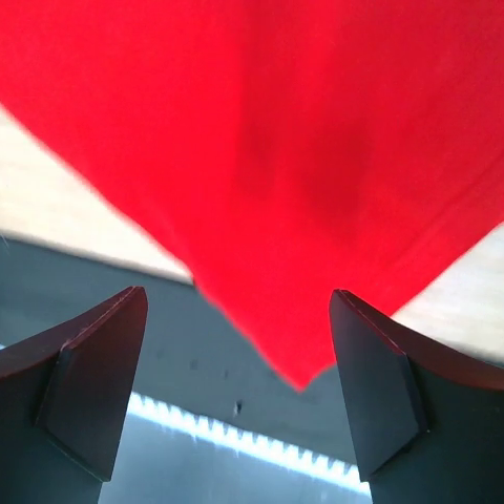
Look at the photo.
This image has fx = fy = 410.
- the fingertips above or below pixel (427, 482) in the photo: Above.
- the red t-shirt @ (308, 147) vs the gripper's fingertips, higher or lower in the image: Higher.
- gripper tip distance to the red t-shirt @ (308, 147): 3.5 inches.
